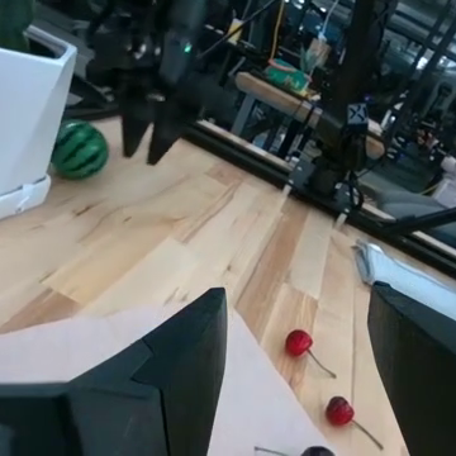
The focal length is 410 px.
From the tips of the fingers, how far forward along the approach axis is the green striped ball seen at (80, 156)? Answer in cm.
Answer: 33.2 centimetres along the approach axis.
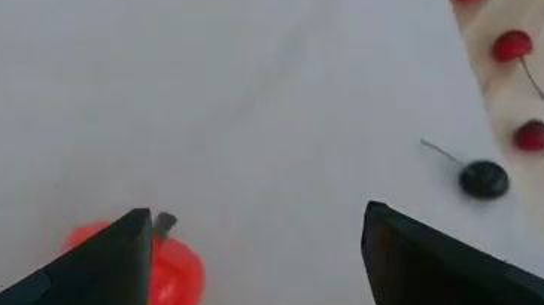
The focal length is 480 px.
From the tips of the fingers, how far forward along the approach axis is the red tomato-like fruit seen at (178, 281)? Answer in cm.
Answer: 6.2 centimetres along the approach axis.
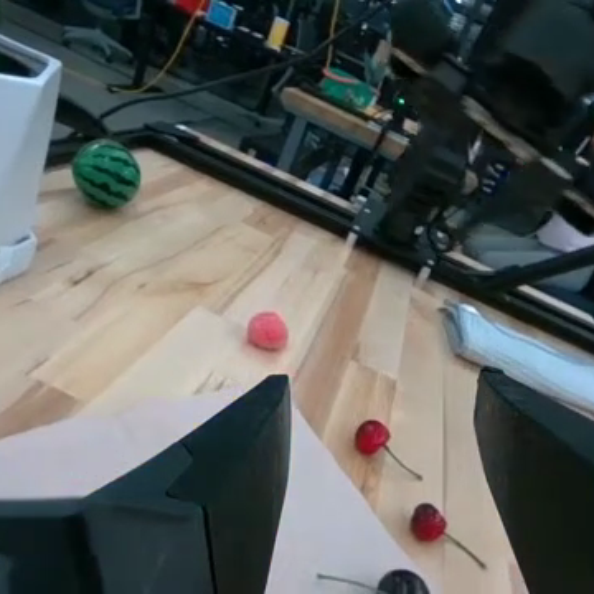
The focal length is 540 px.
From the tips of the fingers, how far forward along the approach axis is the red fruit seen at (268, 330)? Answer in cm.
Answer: 28.8 centimetres along the approach axis.
